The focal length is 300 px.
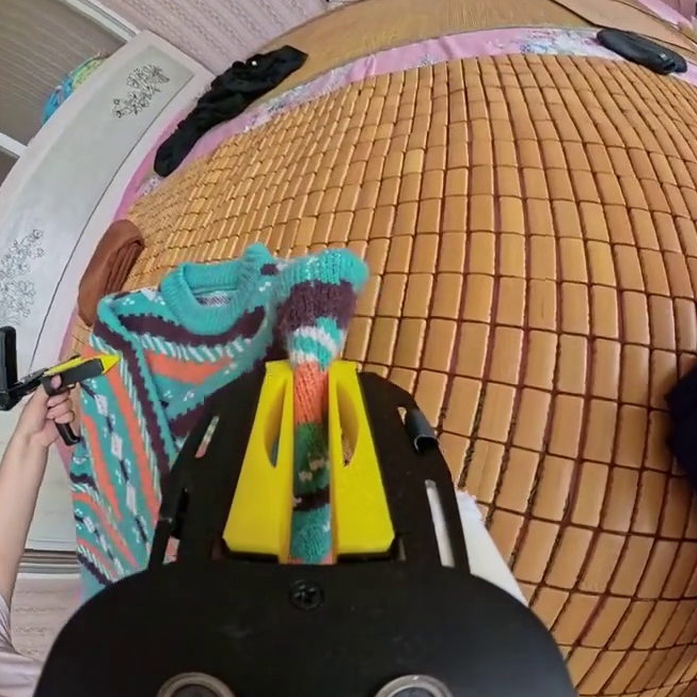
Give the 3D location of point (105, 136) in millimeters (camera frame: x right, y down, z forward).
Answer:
(-1014, -957, 831)

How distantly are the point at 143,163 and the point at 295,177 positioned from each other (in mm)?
1188

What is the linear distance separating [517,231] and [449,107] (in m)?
0.21

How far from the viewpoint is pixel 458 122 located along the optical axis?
27.7cm

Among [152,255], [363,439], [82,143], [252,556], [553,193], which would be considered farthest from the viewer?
[82,143]

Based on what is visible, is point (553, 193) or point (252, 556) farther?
point (553, 193)

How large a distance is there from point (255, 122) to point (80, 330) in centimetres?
81.1

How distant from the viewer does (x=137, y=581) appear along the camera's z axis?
3.7 cm

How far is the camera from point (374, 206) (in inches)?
11.56

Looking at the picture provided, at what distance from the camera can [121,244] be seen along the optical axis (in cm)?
56.1

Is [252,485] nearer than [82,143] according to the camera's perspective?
Yes

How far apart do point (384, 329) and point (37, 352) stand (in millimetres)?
1322

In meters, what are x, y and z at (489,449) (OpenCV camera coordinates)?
(0.093, 0.064, 0.179)

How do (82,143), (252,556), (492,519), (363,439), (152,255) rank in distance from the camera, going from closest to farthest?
(252,556)
(363,439)
(492,519)
(152,255)
(82,143)

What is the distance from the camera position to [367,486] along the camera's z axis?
0.229 feet

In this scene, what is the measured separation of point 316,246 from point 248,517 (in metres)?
0.29

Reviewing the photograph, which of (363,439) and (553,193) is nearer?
(363,439)

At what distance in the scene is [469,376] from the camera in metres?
0.20

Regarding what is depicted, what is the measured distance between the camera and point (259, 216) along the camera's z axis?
383mm

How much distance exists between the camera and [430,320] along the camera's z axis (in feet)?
0.74

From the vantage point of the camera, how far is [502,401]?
0.18 metres

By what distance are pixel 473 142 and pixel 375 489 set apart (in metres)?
0.34

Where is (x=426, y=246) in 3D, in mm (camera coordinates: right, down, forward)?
(69, -88, 249)
